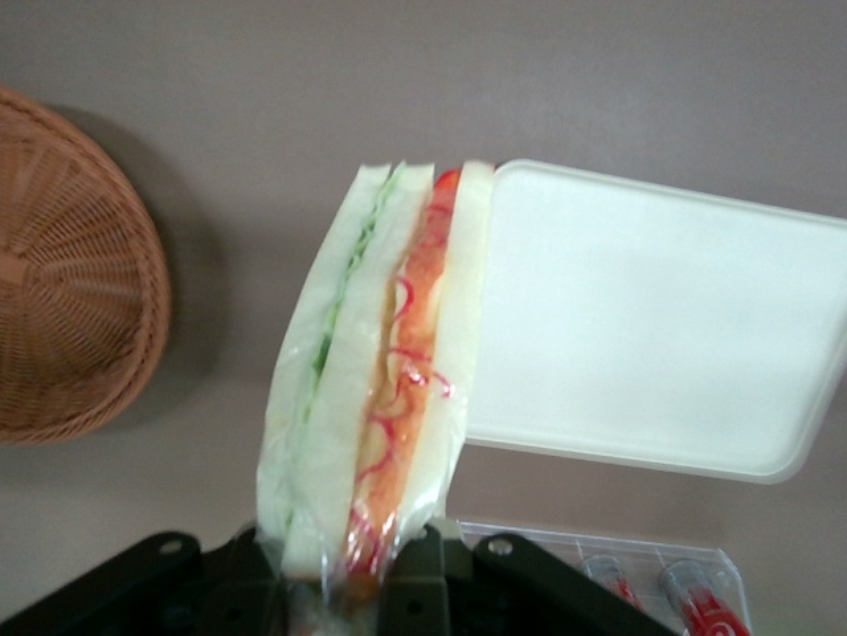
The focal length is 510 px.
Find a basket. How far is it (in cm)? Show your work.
Location: (66, 278)
Edge pixels: (86, 135), (86, 431)
Apparent size = 431 - 135 = 296 px
Real size: about 24.3 cm
Depth = focal length * real size / apparent size = 510 * 24.3 / 296 = 41.9 cm
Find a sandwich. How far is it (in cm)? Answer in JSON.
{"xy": [376, 371], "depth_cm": 12.3}
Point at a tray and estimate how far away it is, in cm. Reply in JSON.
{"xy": [662, 318], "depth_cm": 48.1}
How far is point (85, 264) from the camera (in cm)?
43.8
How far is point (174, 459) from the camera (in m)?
0.513
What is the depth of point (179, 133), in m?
0.425
